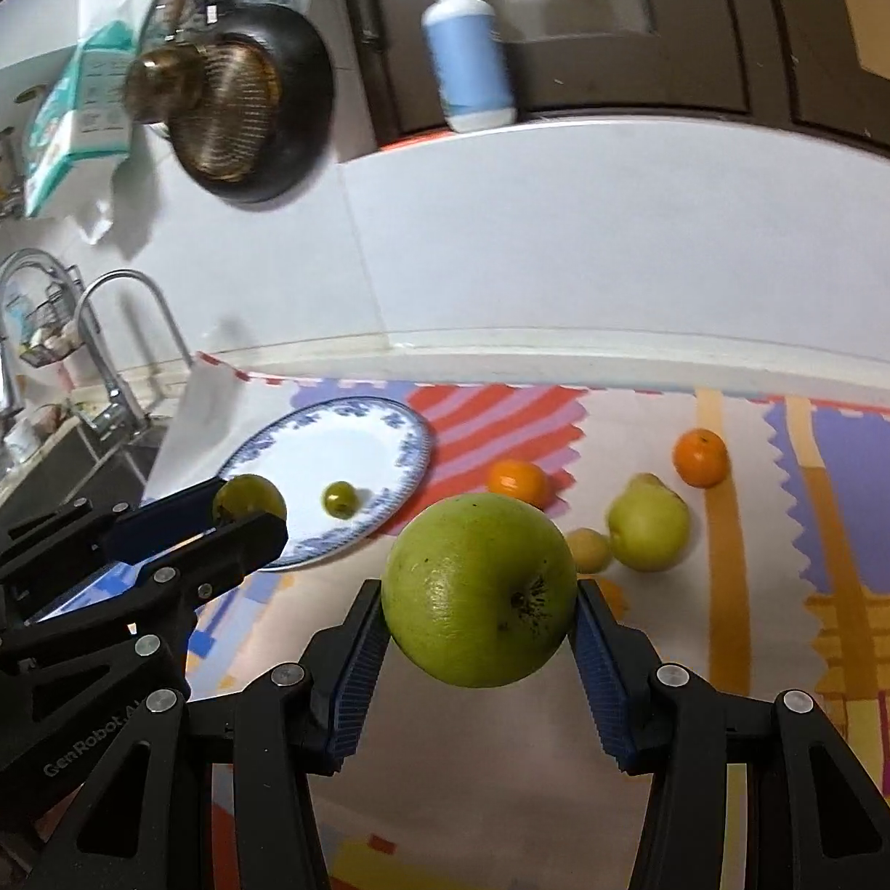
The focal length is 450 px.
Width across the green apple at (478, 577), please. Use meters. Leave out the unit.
0.046
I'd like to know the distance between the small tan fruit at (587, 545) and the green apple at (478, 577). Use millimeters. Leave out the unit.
172
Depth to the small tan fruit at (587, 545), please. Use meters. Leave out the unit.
0.250
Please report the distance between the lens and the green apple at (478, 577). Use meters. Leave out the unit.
0.091
